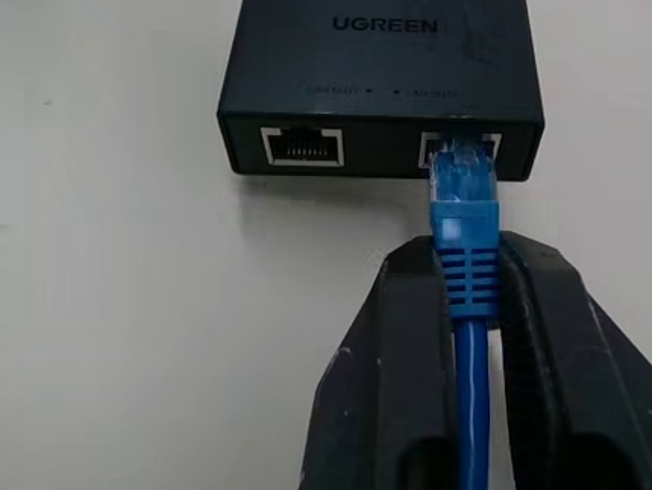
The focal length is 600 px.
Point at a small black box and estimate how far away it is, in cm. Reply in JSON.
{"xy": [382, 64], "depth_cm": 10.7}
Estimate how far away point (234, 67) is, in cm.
10.4
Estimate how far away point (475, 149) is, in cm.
10.4
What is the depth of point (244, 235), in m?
0.119
